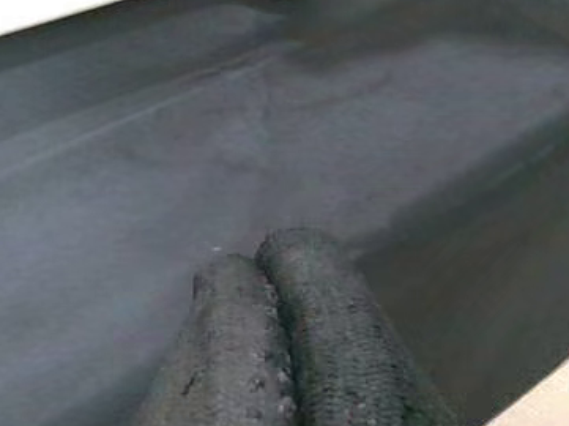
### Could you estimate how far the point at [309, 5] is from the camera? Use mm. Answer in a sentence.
In this image, the depth of the point at [309, 5] is roughly 252 mm.

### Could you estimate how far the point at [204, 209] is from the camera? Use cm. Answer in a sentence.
The distance from the camera to the point at [204, 209] is 18.5 cm.

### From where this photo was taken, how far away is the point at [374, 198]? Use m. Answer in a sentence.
Looking through the camera, the point at [374, 198] is about 0.199 m away.

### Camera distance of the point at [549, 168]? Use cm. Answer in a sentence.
The camera is separated from the point at [549, 168] by 23.2 cm.

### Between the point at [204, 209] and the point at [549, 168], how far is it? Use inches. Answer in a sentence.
Taking depth into account, the point at [549, 168] and the point at [204, 209] are 4.9 in apart.

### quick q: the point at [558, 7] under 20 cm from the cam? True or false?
false

